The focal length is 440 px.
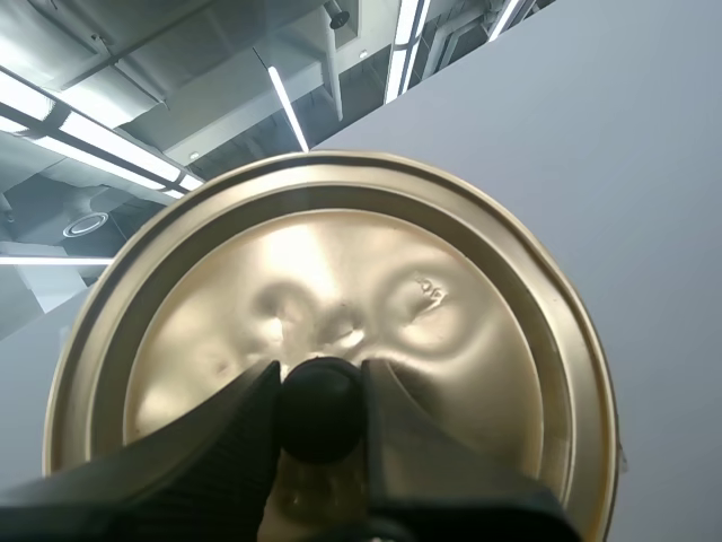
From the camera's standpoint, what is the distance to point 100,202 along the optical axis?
241.7cm

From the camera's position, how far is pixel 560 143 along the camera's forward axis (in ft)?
1.436

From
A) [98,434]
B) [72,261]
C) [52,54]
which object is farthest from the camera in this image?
[72,261]

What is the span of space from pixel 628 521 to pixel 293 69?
2502 mm

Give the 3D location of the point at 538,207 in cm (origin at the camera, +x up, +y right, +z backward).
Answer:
(6.1, 16.5, -42.6)

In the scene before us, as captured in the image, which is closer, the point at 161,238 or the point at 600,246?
the point at 161,238

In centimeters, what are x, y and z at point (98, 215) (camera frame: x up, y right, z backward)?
(30.5, -149.9, -241.2)

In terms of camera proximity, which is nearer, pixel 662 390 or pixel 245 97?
pixel 662 390

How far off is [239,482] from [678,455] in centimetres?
49.3

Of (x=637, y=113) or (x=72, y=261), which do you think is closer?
(x=637, y=113)

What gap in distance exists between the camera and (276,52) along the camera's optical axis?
7.316 ft

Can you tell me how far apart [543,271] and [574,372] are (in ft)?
0.106

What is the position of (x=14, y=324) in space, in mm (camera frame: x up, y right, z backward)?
(-254, -1650, -2019)

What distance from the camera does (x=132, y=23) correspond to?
5.592 feet

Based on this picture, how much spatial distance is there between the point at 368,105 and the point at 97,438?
10.700 feet

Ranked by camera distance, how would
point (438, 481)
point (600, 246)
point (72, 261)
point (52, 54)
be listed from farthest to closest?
point (72, 261), point (52, 54), point (600, 246), point (438, 481)

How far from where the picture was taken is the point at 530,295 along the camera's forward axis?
0.462 ft

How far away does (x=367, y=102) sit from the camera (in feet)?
10.337

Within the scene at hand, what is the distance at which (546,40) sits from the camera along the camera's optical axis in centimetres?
46.8

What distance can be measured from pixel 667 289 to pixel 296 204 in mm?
413

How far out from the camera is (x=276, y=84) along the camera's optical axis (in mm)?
2463

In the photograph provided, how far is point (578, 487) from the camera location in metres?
0.127

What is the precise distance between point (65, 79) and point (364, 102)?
1.867m
